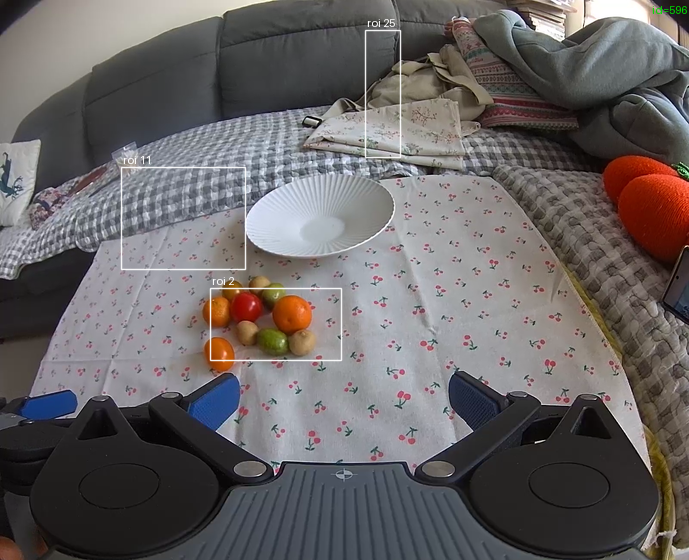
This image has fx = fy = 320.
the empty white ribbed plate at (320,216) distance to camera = 49.7 cm
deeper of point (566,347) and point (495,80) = point (495,80)
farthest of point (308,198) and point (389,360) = point (308,198)
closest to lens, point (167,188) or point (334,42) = point (167,188)
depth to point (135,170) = 65.4 cm
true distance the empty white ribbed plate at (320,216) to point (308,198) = 4.0 cm
